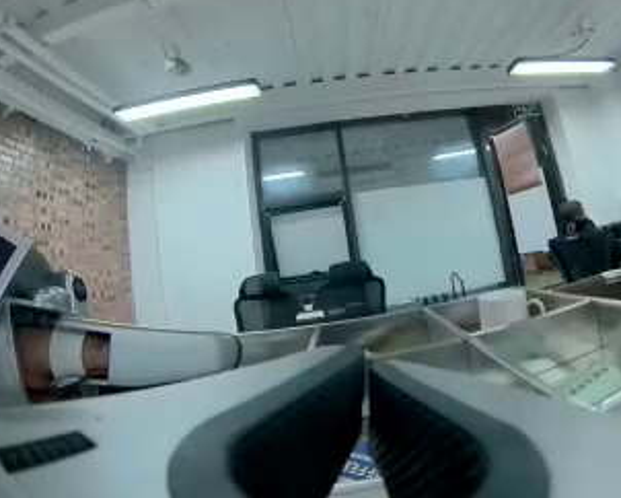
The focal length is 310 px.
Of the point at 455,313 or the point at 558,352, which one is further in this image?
the point at 455,313

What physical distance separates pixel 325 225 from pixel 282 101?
1313 mm

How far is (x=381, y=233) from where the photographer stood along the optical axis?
3.112 metres

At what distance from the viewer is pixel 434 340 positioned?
1.702ft

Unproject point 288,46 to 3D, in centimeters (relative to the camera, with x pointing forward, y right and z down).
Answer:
(213.8, -22.0, -158.4)

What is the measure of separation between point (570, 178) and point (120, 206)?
4746mm

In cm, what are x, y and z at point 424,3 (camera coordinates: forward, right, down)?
(165.2, 75.8, -172.7)

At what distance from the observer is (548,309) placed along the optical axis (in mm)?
403

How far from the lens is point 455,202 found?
3.010m

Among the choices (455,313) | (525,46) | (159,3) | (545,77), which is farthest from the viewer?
(545,77)

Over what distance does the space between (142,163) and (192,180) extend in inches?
24.85

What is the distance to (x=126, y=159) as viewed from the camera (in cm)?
306.8

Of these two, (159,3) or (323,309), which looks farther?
(323,309)

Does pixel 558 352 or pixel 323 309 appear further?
pixel 323 309

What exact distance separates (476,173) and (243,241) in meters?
2.552

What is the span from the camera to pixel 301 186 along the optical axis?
126.42 inches

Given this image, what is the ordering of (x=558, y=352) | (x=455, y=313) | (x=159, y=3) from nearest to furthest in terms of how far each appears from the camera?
(x=558, y=352)
(x=455, y=313)
(x=159, y=3)

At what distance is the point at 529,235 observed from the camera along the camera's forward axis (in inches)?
118.95

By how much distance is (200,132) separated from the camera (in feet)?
9.991

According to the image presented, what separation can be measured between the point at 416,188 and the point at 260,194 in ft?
5.448

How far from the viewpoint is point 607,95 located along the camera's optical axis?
2.148 meters

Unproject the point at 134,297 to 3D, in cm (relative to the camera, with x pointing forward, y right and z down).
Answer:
(311.3, -182.0, 53.1)

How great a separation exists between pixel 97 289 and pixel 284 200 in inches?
77.62
